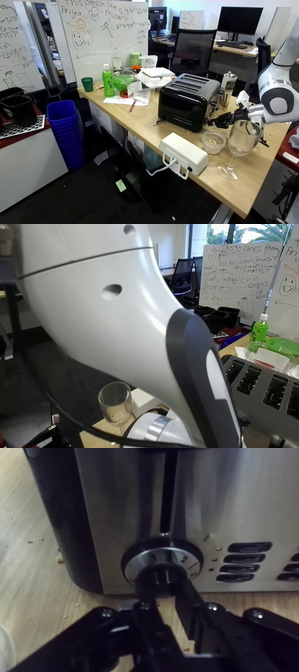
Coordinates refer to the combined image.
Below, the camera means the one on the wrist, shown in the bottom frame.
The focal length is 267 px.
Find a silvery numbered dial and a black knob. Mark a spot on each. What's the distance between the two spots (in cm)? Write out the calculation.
Silvery numbered dial: at (135, 564), depth ≈ 15.6 cm
Black knob: at (164, 574), depth ≈ 15.3 cm
Gap across the image ≈ 1.7 cm
Depth gap = 15.6 - 15.3 = 0.3 cm
Straight-line distance = sqrt(gap across the image^2 + depth gap^2) = sqrt(1.7^2 + 0.3^2) = 1.7 cm
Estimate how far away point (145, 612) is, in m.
0.123
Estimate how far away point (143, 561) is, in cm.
15.4
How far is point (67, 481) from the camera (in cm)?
12.4
